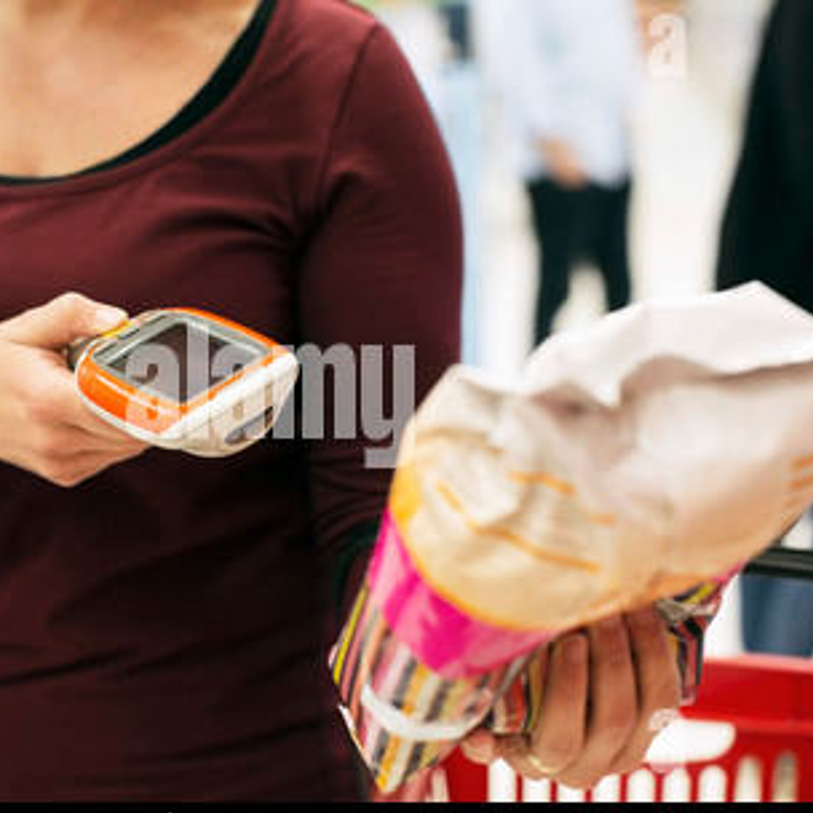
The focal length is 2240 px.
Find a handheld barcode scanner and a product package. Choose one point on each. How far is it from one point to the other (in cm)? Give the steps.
Handheld barcode scanner: at (185, 381), depth: about 106.7 cm
Product package: at (584, 509), depth: about 89.8 cm
Offset across the image: about 17.5 cm
Depth offset = 106.7 - 89.8 = 16.9 cm
Distance = sqrt(offset across the image^2 + depth offset^2) = sqrt(17.5^2 + 16.9^2) = 24.3 cm
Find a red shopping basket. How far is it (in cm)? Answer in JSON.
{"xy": [755, 720], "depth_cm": 145.7}
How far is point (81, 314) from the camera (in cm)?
110.2
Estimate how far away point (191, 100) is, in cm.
125.3
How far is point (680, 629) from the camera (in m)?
1.063
